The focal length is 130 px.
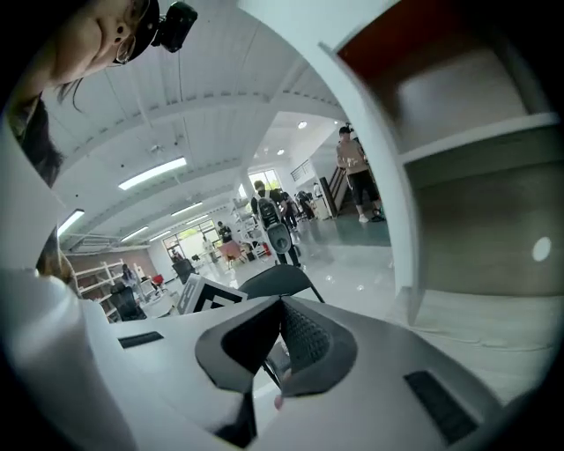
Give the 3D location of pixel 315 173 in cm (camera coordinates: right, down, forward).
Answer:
(103.4, -166.8, 384.3)

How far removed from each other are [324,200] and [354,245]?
2.502 m

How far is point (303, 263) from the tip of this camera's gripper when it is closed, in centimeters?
253.1

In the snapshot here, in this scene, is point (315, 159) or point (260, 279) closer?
point (260, 279)

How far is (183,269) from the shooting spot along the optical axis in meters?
2.728

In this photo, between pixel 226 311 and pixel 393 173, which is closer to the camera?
pixel 226 311

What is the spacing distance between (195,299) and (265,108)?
2653 millimetres

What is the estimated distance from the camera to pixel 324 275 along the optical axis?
1857 millimetres

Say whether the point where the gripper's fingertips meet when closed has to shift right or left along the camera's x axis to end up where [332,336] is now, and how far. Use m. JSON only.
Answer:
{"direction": "right", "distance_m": 0.032}

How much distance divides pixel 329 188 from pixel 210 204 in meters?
3.758

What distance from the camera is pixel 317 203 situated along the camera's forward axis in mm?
4103

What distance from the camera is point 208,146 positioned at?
7.125 ft

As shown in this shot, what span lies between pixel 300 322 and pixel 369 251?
6.085 feet

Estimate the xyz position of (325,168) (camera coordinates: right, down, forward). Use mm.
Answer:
(1396, -1920, 3955)

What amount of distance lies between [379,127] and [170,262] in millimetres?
5482

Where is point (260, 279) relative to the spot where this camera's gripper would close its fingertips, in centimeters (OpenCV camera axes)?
(-11.0, 22.4, 57.7)

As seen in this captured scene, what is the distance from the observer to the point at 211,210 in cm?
390.3

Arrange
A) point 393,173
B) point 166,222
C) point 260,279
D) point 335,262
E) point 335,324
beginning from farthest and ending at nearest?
point 166,222 > point 335,262 > point 260,279 > point 393,173 > point 335,324

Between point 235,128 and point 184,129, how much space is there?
904mm

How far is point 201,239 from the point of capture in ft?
12.638

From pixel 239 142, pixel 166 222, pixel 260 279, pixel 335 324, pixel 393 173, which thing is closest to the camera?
pixel 335 324

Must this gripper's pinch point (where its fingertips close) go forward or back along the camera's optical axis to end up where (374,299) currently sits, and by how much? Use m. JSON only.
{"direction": "forward", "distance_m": 0.941}

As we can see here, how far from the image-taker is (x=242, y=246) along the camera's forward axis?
11.951ft

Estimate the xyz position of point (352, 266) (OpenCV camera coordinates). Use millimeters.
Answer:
(1008, 546, 1729)

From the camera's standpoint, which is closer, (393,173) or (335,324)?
(335,324)

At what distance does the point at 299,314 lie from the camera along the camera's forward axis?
3.14 inches

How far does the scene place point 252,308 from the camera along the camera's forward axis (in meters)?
0.082
